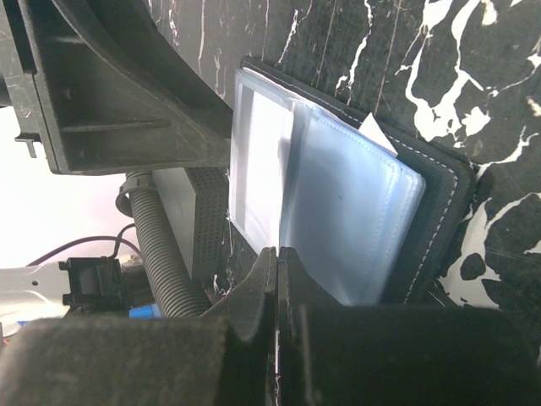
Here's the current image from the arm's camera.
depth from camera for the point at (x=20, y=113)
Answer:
about 180 mm
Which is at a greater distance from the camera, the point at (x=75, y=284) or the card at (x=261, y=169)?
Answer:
the point at (x=75, y=284)
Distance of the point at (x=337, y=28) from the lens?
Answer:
about 142 mm
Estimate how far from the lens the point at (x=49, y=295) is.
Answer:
about 447 mm
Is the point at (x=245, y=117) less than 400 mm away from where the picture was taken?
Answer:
yes
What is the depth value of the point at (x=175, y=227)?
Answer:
about 352 mm
